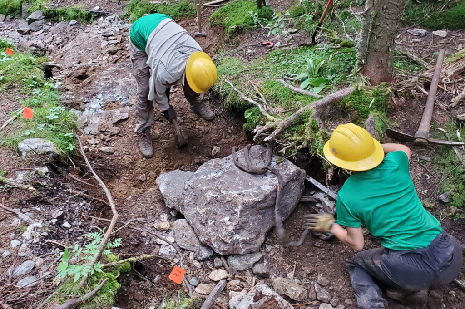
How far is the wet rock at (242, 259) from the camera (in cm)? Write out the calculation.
Opposite edges: (226, 260), (261, 255)
Real size ≈ 27.5 cm
Size in the image = √((261 - 226)² + (260 - 255)²) = 35 px
Focal length ≈ 310 px
Distance = focal length · real size / size in the image = 310 · 27.5 / 35 = 243.6 cm
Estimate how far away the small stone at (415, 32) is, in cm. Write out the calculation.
Opposite edges: (407, 30), (426, 32)
Real size ≈ 22.6 cm
Size in the image = √((426 - 407)² + (32 - 30)²) = 19 px
Distance = focal length · real size / size in the image = 310 · 22.6 / 19 = 368.7 cm
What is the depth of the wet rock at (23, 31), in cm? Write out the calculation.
Opposite edges: (17, 31), (30, 30)
Real size ≈ 26.9 cm
Size in the image = √((30 - 17)² + (31 - 30)²) = 13 px
Distance = focal length · real size / size in the image = 310 · 26.9 / 13 = 641.5 cm
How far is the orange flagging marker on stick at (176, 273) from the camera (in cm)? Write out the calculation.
Opposite edges: (180, 267), (173, 281)
Real size ≈ 11.1 cm
Size in the image = √((180 - 173)² + (281 - 267)²) = 16 px
Distance = focal length · real size / size in the image = 310 · 11.1 / 16 = 215.1 cm
